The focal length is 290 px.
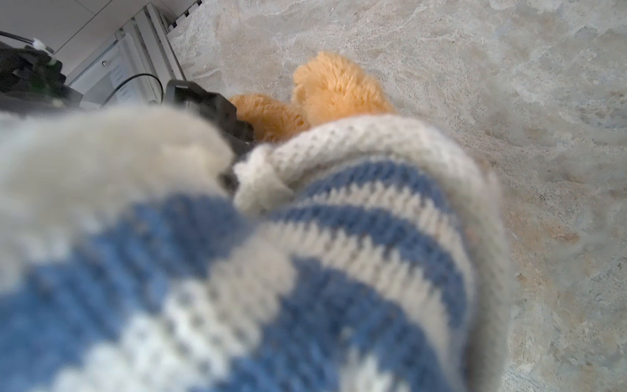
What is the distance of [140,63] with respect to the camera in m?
0.52

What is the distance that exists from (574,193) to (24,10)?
795mm

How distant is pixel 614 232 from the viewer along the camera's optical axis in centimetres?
27.9

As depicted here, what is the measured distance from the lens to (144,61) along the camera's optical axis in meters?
0.52

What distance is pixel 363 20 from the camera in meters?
0.40

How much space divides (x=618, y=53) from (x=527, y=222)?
0.637ft

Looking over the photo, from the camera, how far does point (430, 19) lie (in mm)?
368

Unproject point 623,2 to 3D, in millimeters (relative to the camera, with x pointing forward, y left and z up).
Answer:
(302, -336, 196)

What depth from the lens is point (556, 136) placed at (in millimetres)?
306

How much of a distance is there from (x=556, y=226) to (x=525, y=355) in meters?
0.13

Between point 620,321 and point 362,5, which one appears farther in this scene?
point 362,5

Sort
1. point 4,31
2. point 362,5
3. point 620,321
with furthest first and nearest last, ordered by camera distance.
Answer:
point 4,31
point 362,5
point 620,321

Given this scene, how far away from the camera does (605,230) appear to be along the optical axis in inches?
11.08

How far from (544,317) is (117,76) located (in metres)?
0.72

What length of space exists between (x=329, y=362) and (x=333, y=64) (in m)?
0.14

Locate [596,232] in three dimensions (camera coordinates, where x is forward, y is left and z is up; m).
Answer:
(0.284, -0.293, -0.035)

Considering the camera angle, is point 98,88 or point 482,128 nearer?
point 482,128

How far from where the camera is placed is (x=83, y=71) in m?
0.57

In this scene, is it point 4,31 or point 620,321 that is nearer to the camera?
point 620,321

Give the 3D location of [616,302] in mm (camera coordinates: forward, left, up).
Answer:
(272, -302, -98)

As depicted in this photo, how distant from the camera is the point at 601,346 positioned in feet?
0.89

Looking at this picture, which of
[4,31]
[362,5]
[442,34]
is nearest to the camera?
[442,34]

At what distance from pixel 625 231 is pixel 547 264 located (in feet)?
0.25
